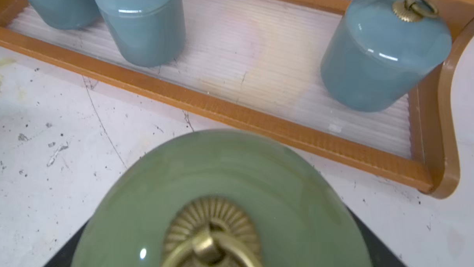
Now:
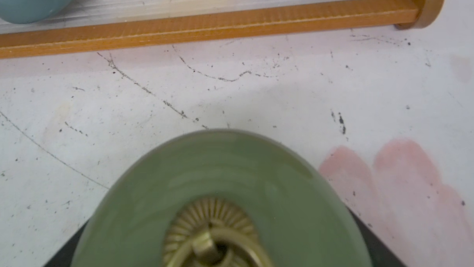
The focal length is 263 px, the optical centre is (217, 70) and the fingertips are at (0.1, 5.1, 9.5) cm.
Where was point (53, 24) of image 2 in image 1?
[152, 69]
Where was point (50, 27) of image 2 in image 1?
[151, 73]
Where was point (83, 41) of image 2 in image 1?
[176, 101]
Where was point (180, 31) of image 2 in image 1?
[248, 124]
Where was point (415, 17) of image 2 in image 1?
[429, 190]
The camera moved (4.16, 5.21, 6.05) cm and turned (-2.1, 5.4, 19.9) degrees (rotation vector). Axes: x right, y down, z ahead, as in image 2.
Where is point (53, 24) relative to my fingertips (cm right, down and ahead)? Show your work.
Match in image 1: (152, 69)
Lens distortion: small
Without the rotation = (152, 69) rotated by (2.1, -5.4, -19.9) degrees = (128, 87)
Disparity in x = 128 - 53 = 75 px
Pixels from centre = 128 - 217 = -89 px
Depth = (focal length × move right - pixels from centre × move ahead) / disparity = (263 × 4.16 - (-89) × 6.05) / 75 = (1094.08 - (-538.45)) / 75 = 1632.53 / 75 = 21.8 cm
Right of the camera ≈ -13.6 cm
Down from the camera ≈ -3.6 cm
From the fingertips = (right, down, depth) - fingertips = (-13.6, -3.6, 21.8) - (0.1, 5.1, 9.5) = (-13.7, -8.7, 12.3) cm
Between the fingers? no
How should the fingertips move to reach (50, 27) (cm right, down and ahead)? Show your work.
Match in image 1: (151, 73)
Lens distortion: small
Without the rotation = (151, 73) rotated by (2.1, -5.4, -19.9) degrees = (128, 91)
Disparity in x = 128 - 50 = 78 px
Pixels from centre = 128 - 217 = -89 px
Depth = (focal length × move right - pixels from centre × move ahead) / disparity = (263 × 4.16 - (-89) × 6.05) / 78 = (1094.08 - (-538.45)) / 78 = 1632.53 / 78 = 20.9 cm
Right of the camera ≈ -13.3 cm
Down from the camera ≈ -3.2 cm
From the fingertips = (right, down, depth) - fingertips = (-13.3, -3.2, 20.9) - (0.1, 5.1, 9.5) = (-13.4, -8.3, 11.4) cm
Between the fingers? no
